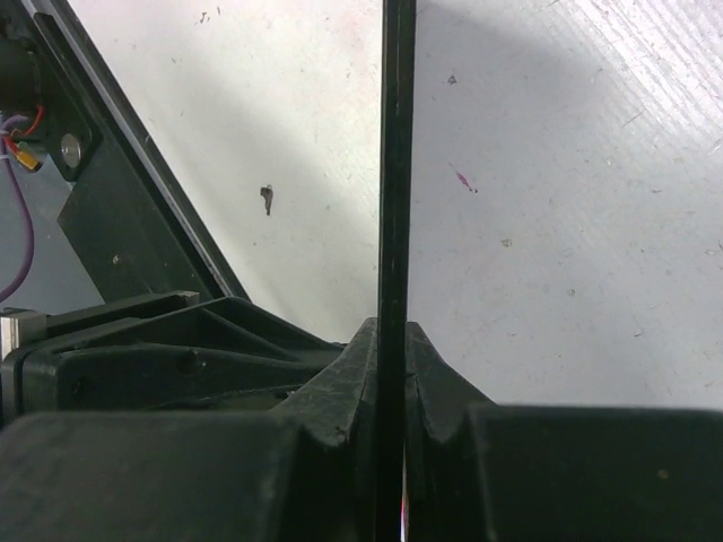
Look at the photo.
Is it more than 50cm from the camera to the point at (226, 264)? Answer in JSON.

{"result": false}

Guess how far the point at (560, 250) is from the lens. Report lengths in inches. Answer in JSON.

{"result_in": 9.8}

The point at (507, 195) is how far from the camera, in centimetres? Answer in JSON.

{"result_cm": 25.9}

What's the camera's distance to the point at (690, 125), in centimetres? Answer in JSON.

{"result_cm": 20.7}

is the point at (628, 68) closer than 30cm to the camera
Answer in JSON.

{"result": true}

